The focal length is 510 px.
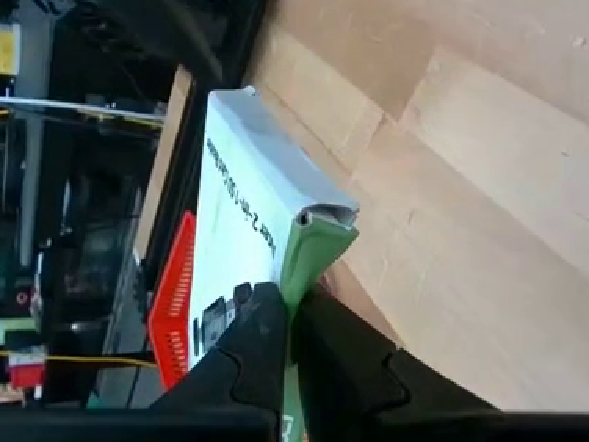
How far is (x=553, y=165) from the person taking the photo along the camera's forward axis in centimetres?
22.1

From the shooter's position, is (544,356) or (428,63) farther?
(428,63)

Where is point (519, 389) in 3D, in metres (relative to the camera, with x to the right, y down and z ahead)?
(0.097, 0.073, 0.231)

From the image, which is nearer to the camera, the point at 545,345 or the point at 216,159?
the point at 216,159

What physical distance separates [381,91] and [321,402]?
25.4cm

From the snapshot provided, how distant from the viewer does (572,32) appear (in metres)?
0.216

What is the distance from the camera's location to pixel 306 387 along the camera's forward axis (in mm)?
93

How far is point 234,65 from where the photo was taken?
0.446 metres

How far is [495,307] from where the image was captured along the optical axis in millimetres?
242

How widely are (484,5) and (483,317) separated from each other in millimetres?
148

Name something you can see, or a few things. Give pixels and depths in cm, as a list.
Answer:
- box (251, 215): 11.4 cm

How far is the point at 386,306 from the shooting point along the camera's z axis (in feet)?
0.990

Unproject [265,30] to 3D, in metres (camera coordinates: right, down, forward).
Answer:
(-0.026, -0.163, 0.432)

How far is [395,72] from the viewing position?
0.984 feet

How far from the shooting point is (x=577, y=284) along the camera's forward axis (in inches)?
8.36

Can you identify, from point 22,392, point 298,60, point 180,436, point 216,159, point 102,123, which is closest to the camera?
point 180,436

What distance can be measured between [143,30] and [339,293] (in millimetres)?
261
